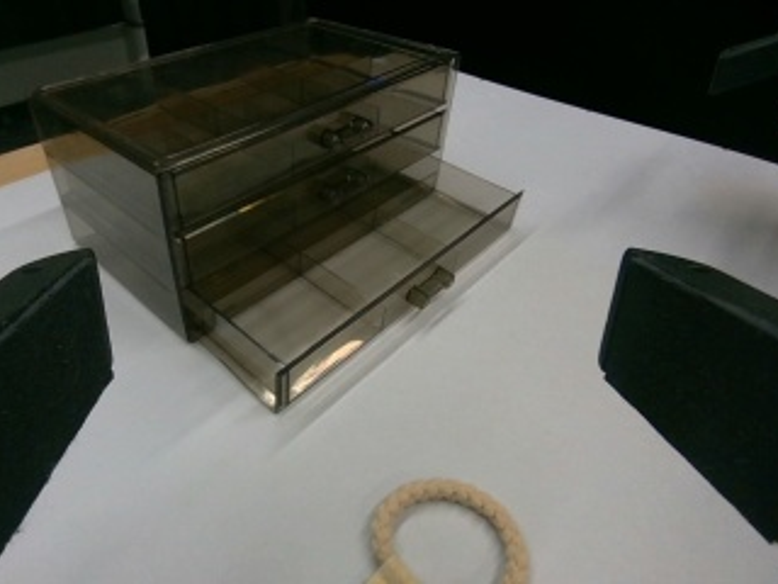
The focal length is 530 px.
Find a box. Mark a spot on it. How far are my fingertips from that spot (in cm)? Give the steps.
Where the fingertips would meet: at (363, 301), depth ≈ 11.2 cm
Box: at (263, 156), depth ≈ 26.1 cm
Forward = object depth - fingertip depth = 26.1 - 11.2 = 14.9 cm
Right of the fingertips ≈ -3.6 cm
Down from the fingertips ≈ -6.9 cm
Straight-line distance = √(forward² + right² + down²) = √(14.9² + (-3.6)² + (-6.9)²) = 16.8 cm
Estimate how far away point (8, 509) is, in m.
0.067
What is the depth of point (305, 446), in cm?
24.4
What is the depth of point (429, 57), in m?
0.343
